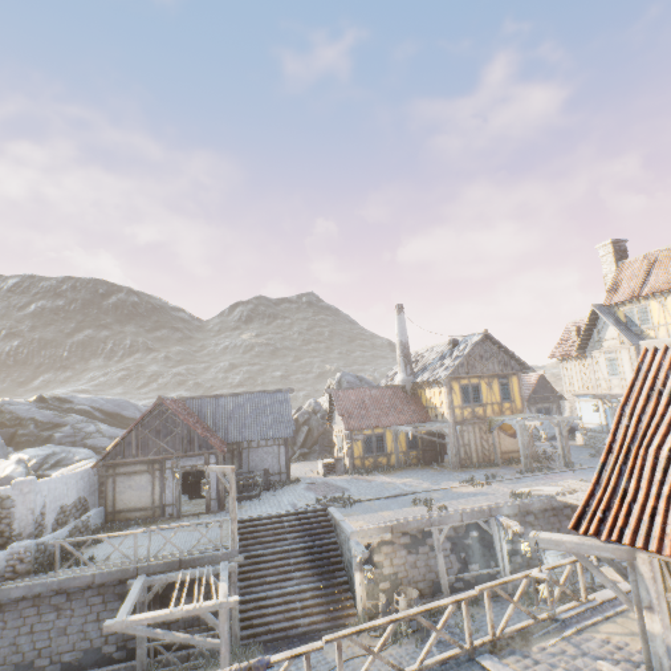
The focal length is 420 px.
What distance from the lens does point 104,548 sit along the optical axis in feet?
57.9

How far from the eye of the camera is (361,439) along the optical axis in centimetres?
2947

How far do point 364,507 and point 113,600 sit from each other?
10844mm

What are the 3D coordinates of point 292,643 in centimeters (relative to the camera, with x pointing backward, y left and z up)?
(-1574, 156, -1117)

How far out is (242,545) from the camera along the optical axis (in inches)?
754

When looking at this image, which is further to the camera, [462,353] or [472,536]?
[462,353]

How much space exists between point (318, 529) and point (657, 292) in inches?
925

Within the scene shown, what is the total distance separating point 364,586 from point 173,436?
11.5m

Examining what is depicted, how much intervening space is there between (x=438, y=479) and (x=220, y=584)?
1530 centimetres

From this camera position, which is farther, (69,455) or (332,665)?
(69,455)

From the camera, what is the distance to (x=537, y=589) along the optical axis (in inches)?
285

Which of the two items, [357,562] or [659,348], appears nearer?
[659,348]

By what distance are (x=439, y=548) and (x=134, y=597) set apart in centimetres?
1158

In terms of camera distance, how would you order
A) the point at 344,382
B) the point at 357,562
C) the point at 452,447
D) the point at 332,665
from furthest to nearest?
the point at 344,382 → the point at 452,447 → the point at 357,562 → the point at 332,665

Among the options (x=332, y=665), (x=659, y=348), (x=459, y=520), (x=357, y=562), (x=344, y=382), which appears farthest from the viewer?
(x=344, y=382)

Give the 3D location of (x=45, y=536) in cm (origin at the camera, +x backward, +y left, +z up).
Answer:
(-1656, 1117, -775)

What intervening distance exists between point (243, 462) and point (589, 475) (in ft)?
66.5

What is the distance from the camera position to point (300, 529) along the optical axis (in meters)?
20.1

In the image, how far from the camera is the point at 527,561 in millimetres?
18816

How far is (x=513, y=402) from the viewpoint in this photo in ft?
97.9

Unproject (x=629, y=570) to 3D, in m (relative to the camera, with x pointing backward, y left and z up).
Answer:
(-6.49, -4.39, -3.52)

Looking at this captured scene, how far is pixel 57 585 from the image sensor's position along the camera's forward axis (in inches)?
581

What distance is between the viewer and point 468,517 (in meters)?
18.6
